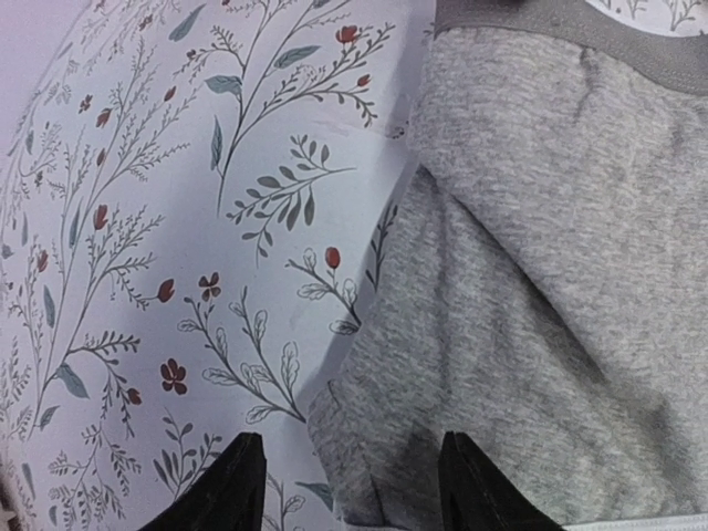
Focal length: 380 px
Tell me the distance from the viewpoint to the spot at <292, 135>.
Answer: Looks like 5.9 inches.
Assess if the spot at <146, 240> is at a larger distance from the camera than the spot at <548, 95>.
Answer: yes
Can you see whether the spot at <450, 349> or the spot at <118, 38> is farther from the camera?
Answer: I think the spot at <118, 38>.
Depth of the spot at <517, 269> from the viewer?
Answer: Maybe 3.8 inches.
How far does the spot at <534, 282> lie from the point of view of this shot?
Answer: The spot at <534, 282> sits about 3.6 inches away.
